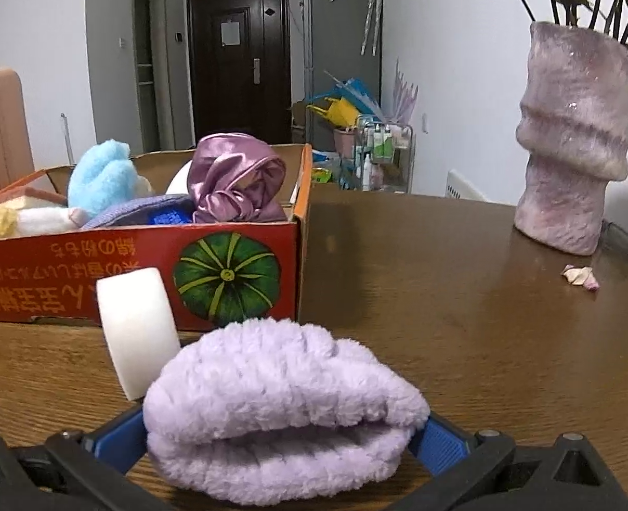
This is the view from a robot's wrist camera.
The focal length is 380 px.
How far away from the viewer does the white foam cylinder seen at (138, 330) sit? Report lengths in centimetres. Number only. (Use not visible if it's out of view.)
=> 14.5
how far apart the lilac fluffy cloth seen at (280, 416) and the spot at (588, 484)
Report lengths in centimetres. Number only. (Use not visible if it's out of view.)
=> 8.5
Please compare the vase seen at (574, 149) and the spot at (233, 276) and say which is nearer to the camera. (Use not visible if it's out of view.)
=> spot at (233, 276)
